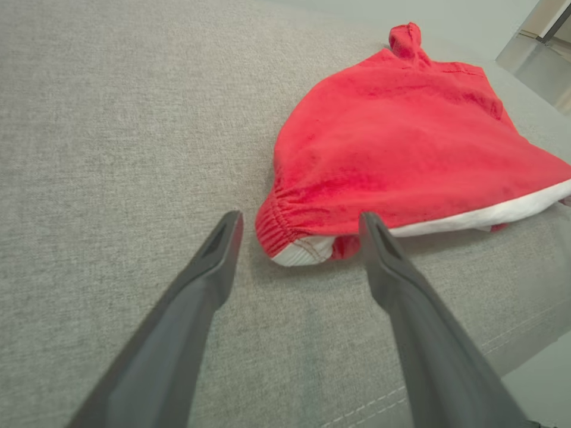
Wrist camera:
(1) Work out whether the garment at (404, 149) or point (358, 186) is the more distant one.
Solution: the garment at (404, 149)
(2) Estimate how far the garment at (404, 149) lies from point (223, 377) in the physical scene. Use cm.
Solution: 15 centimetres
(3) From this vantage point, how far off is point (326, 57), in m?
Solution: 0.28 metres
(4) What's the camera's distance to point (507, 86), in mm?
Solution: 423 millimetres
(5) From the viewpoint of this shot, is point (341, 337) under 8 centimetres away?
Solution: no
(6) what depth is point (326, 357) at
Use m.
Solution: 0.14 metres
